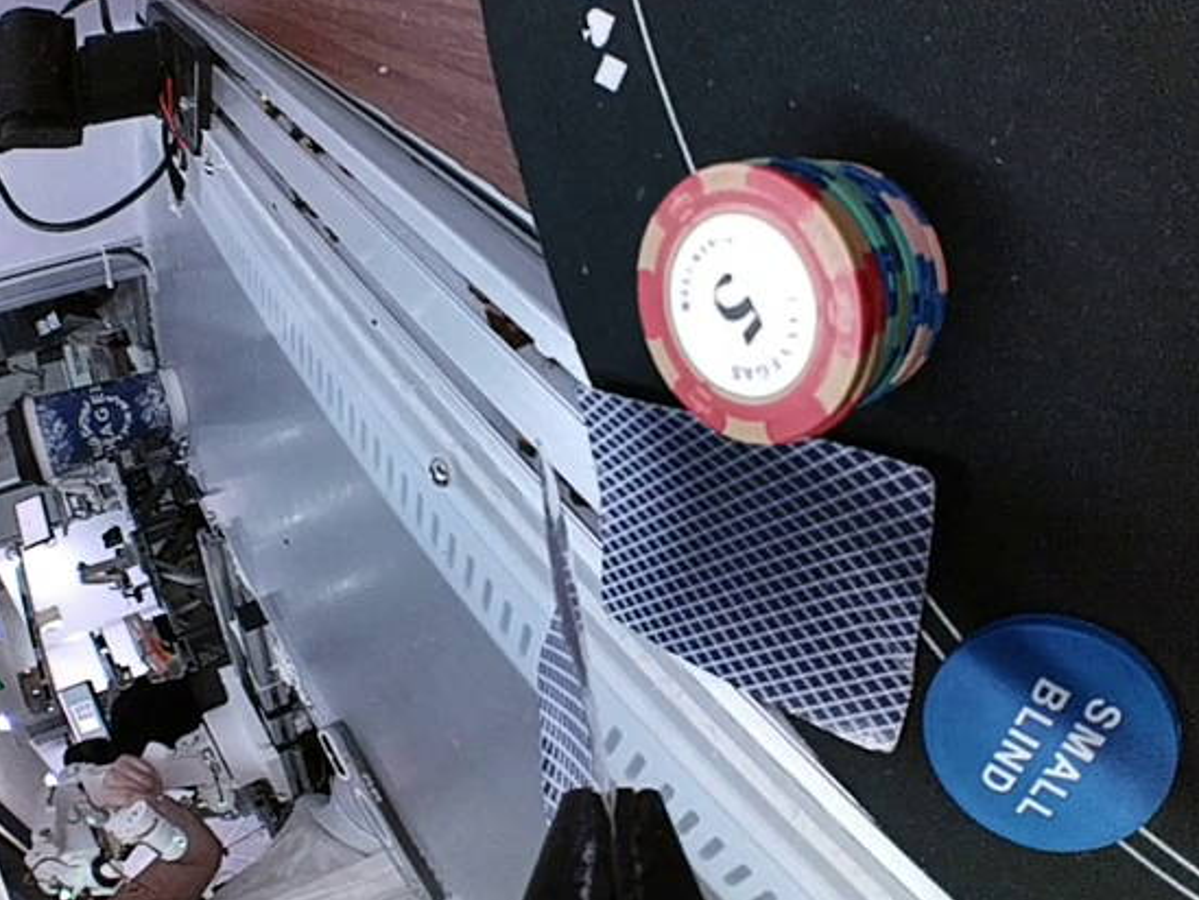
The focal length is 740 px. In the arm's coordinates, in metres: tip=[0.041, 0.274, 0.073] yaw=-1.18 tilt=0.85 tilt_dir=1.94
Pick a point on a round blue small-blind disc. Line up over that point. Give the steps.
Round blue small-blind disc: at (1051, 728)
Where the gripper would land: (854, 633)
Offset right in the picture ≈ 0.041 m
Offset up in the picture ≈ -0.001 m
Picture right, in the arm's axes = (cos(yaw), sin(yaw)) = (cos(-1.18), sin(-1.18)) = (0.381, -0.925)
Picture up, in the arm's axes = (-sin(yaw), cos(yaw)) = (0.925, 0.381)
Move = offset right · picture right + offset up · picture up = 0.041 · (0.381, -0.925) + (-0.001) · (0.925, 0.381) = (0.015, -0.038) m
Target = tip + move = (0.041, 0.274) + (0.015, -0.038) = (0.056, 0.236) m
Distance to move = √(0.015² + (-0.038)²) = 0.041 m
Lined up to begin with (within 0.02 m)? 0.041 ≥ 0.02, so no
